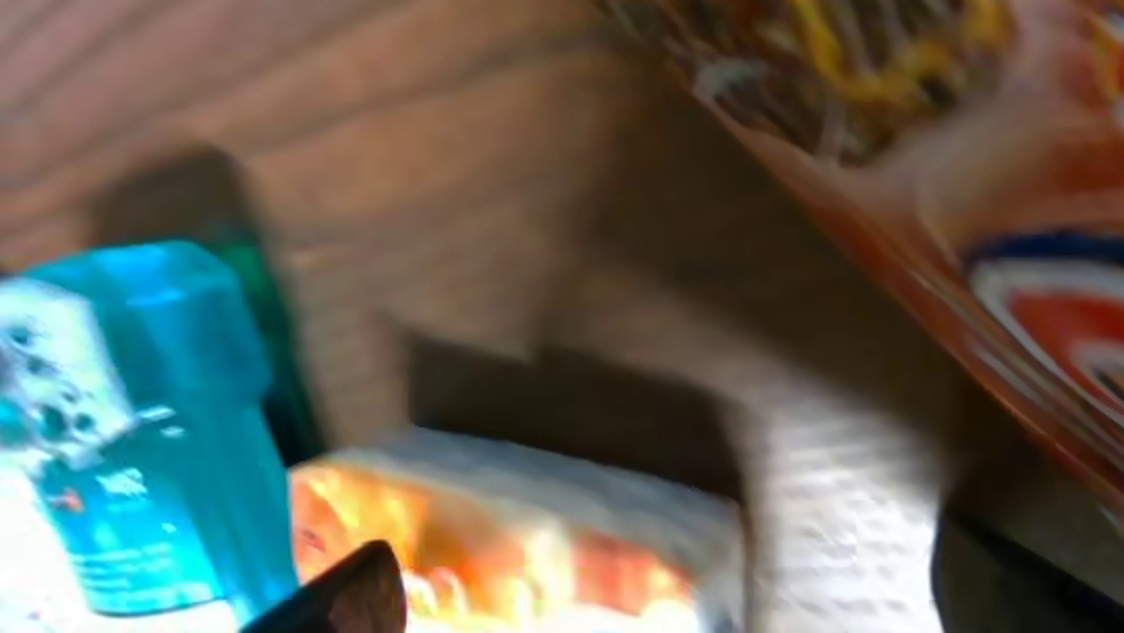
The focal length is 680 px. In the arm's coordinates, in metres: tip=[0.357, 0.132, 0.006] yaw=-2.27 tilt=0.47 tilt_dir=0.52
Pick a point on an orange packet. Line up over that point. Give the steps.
Orange packet: at (534, 569)
Going straight down, the gripper lands at: (649, 586)
Error right in the image ≈ -0.015 m
Error up in the image ≈ 0.001 m
Image right, in the arm's axes = (cos(yaw), sin(yaw)) = (cos(-2.27), sin(-2.27)) = (-0.644, -0.765)
Image up, in the arm's axes = (-sin(yaw), cos(yaw)) = (0.765, -0.644)
Move = error right × image right + error up × image up = -0.015 × (-0.644, -0.765) + 0.001 × (0.765, -0.644) = (0.010, 0.011) m
New position = tip + move = (0.357, 0.132) + (0.010, 0.011) = (0.367, 0.143) m
Distance to move = √(0.010² + 0.011²) = 0.015 m
Already lined up (within 0.02 m)? 0.015 < 0.02, so yes
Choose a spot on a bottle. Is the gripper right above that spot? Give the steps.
Bottle: at (117, 449)
Going straight down, the gripper lands at: (649, 586)
Error right in the image ≈ -0.104 m
Error up in the image ≈ 0.005 m
Image right, in the arm's axes = (cos(yaw), sin(yaw)) = (cos(-2.27), sin(-2.27)) = (-0.644, -0.765)
Image up, in the arm's axes = (-sin(yaw), cos(yaw)) = (0.765, -0.644)
Move = error right × image right + error up × image up = -0.104 × (-0.644, -0.765) + 0.005 × (0.765, -0.644) = (0.071, 0.076) m
New position = tip + move = (0.357, 0.132) + (0.071, 0.076) = (0.428, 0.208) m
Distance to move = √(0.071² + 0.076²) = 0.104 m
Lined up (within 0.02 m)? 0.104 ≥ 0.02, so no
